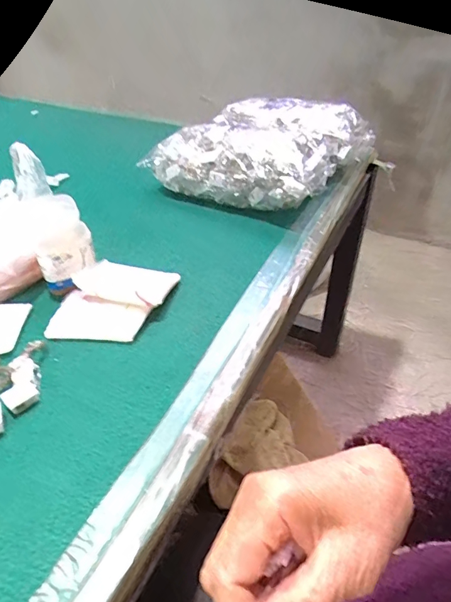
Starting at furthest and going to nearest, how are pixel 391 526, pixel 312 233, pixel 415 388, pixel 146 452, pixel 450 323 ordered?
pixel 450 323 → pixel 415 388 → pixel 312 233 → pixel 146 452 → pixel 391 526

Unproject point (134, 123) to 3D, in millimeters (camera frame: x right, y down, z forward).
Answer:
(-220, -428, 1061)

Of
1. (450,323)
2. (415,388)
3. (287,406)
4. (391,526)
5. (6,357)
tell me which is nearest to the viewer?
(391,526)

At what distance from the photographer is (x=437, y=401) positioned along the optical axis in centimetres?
113.6

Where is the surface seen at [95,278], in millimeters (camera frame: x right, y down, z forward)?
(-154, -26, 519)

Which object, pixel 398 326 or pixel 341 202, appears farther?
pixel 398 326

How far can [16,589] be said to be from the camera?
11.70 inches

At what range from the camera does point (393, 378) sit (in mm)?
1193

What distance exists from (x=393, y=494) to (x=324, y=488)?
0.119 feet

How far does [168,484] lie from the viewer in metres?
0.353

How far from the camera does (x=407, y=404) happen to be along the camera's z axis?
113.0 centimetres

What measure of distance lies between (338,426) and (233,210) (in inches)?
25.12

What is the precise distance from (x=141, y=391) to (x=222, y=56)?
1363 mm

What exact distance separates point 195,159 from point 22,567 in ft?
1.840

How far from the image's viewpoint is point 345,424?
1.072 metres

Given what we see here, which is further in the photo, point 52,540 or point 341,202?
point 341,202

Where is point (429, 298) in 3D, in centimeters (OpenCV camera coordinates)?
(69.2, -0.7, 148.9)

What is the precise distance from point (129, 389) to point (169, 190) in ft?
1.321

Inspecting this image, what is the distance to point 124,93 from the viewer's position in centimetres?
193.5

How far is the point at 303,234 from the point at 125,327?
29.4 cm

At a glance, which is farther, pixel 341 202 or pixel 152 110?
pixel 152 110

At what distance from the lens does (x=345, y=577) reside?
19.7 cm

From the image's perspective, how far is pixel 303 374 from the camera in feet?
3.898
